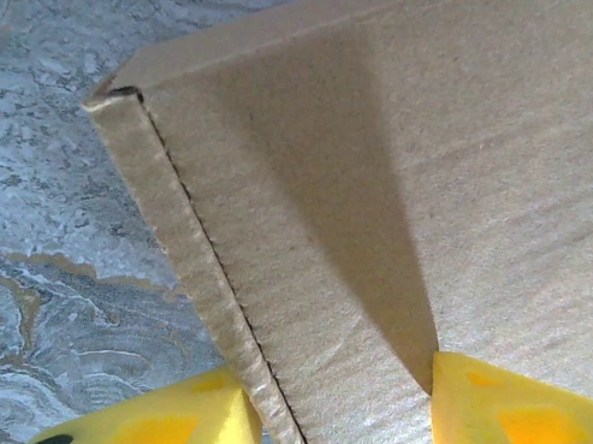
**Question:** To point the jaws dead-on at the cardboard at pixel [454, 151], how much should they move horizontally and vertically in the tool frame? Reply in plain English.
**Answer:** That's 17 mm to the right and 48 mm up.

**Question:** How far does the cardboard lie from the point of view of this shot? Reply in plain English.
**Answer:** About 71 mm.

